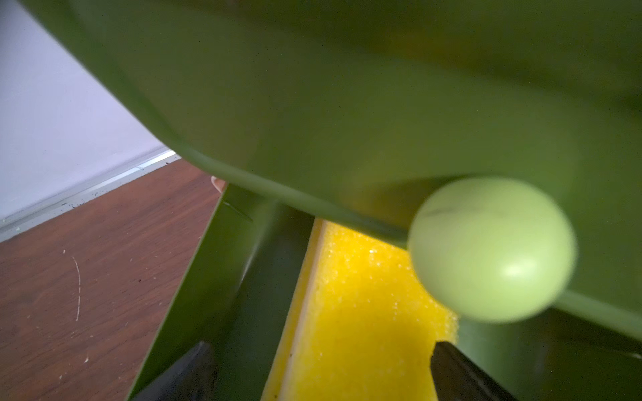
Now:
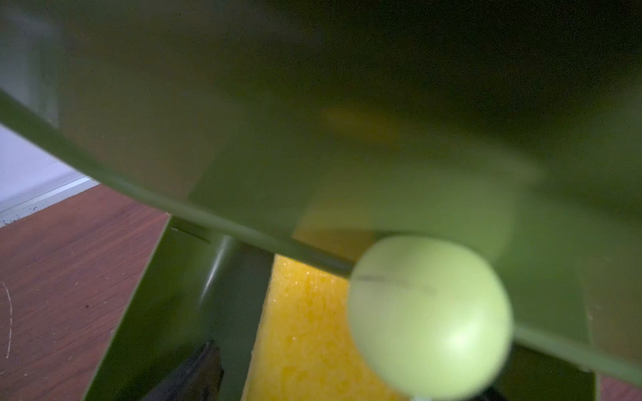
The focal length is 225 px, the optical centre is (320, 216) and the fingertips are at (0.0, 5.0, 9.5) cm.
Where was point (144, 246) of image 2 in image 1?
[188, 229]
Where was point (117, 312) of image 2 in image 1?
[164, 287]
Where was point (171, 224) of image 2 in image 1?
[223, 199]
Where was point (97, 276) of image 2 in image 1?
[148, 254]
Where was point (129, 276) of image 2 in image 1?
[175, 255]
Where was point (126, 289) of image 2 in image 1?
[172, 267]
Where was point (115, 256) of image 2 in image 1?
[163, 237]
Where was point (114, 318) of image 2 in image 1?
[162, 292]
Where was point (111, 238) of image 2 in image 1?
[159, 221]
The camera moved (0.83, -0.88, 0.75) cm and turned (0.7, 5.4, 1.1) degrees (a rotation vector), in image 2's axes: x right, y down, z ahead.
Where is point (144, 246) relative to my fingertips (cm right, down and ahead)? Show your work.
Same point in image 1: (188, 229)
Lens distortion: small
Corrected for the turn = (188, 229) rotated by (-0.7, -5.4, -1.1) degrees = (158, 236)
Shift in x = 158 - 144 = 14 px
Pixels from centre = 158 - 320 = -162 px
Depth = (focal length * move right - pixels from centre * move ahead) / shift = (225 * 0.83 - (-162) * 0.75) / 14 = (186.75 - (-121.5)) / 14 = 308.25 / 14 = 22.0 cm
Right of the camera ~ -17.2 cm
Down from the camera ~ 2.7 cm
From the fingertips = (right, down, depth) - fingertips = (-17.2, 2.7, 22.0) - (0.0, 5.0, 9.5) = (-17.2, -2.3, 12.5) cm
Between the fingers? no
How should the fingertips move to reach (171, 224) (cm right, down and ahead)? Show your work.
Same point in image 1: (223, 199)
Lens distortion: small
Corrected for the turn = (223, 199) rotated by (-0.7, -5.4, -1.1) degrees = (196, 203)
Shift in x = 196 - 171 = 25 px
Pixels from centre = 196 - 320 = -124 px
Depth = (focal length * move right - pixels from centre * move ahead) / shift = (225 * 0.83 - (-124) * 0.75) / 25 = (186.75 - (-93)) / 25 = 279.75 / 25 = 11.2 cm
Right of the camera = (x - centre x) * depth / focal length = (171 - 320) * 11.2 / 225 = -7.4 cm
Down from the camera = (y - centre y) * depth / focal length = (224 - 216) * 11.2 / 225 = 0.4 cm
From the fingertips = (right, down, depth) - fingertips = (-7.4, 0.4, 11.2) - (0.0, 5.0, 9.5) = (-7.4, -4.6, 1.7) cm
Between the fingers? no
